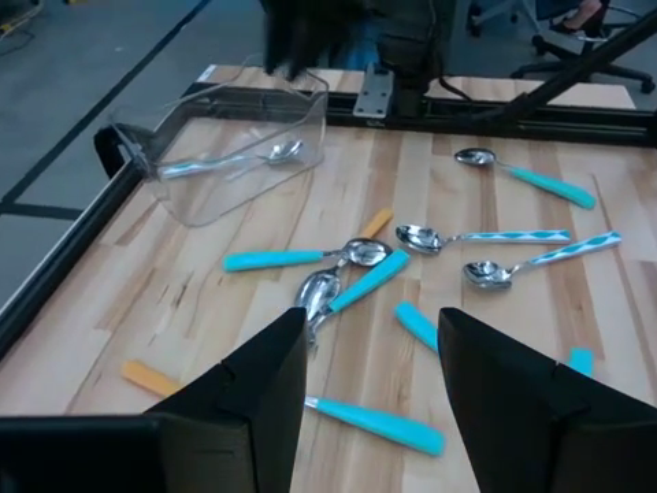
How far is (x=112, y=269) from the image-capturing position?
1.701 ft

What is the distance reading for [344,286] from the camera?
1.587 feet

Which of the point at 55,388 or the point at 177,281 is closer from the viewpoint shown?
the point at 55,388

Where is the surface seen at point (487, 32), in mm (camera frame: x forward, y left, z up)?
(3014, -1090, 1464)

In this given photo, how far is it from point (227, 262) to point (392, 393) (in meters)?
0.233

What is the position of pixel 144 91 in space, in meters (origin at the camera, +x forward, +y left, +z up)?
(2.574, 1.066, 0.900)

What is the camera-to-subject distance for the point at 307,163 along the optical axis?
631 millimetres

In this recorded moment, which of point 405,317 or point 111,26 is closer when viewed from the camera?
point 405,317

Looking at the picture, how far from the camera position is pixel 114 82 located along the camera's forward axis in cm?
265.9

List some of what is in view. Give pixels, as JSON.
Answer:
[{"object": "clear plastic bin", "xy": [233, 151]}]

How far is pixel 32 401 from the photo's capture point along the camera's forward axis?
40.9 centimetres

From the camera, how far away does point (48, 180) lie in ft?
6.646

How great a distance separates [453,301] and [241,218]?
0.920ft

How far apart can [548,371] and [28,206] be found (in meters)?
2.277

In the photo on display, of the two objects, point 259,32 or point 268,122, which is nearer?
point 268,122

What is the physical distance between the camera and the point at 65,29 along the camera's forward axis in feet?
10.746

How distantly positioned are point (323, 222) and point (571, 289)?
289 mm

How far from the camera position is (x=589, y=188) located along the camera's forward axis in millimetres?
577
